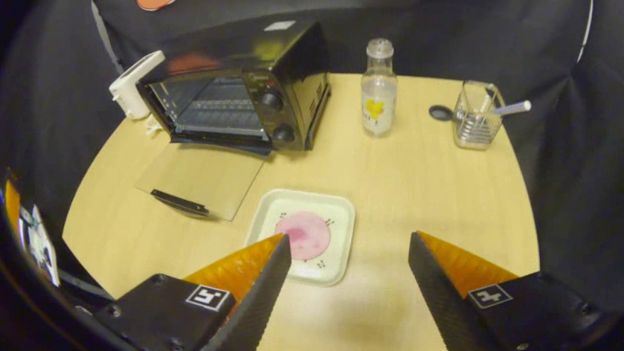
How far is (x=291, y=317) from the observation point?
10.79 inches

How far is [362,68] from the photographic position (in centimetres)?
60.3

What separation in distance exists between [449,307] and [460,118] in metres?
0.398

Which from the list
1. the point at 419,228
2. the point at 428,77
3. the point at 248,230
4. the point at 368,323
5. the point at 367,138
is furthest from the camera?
the point at 428,77

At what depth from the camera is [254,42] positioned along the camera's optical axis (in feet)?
1.145

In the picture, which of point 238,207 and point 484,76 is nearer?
point 238,207

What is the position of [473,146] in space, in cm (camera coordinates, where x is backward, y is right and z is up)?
(-36.6, 29.5, 5.2)

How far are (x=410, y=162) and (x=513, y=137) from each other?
0.623 meters

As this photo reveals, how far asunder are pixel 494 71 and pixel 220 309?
0.764 m

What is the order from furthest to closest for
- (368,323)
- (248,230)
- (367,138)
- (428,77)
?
(428,77) → (367,138) → (248,230) → (368,323)

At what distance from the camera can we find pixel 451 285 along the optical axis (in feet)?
0.271

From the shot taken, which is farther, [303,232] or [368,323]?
[303,232]

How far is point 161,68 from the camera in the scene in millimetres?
397

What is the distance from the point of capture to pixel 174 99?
46.6 centimetres

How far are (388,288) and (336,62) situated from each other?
63.3 cm

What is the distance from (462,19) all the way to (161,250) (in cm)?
87.4

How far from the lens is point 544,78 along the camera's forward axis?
0.393m

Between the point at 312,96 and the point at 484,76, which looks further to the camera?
the point at 484,76

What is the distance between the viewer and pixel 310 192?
1.243ft

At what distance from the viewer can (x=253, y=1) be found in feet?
1.565

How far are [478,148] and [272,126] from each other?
1.235 ft

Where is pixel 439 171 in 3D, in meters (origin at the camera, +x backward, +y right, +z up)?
(-0.365, 0.214, 0.003)

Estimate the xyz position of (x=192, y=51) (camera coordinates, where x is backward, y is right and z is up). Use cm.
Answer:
(-40.7, -27.4, 28.6)
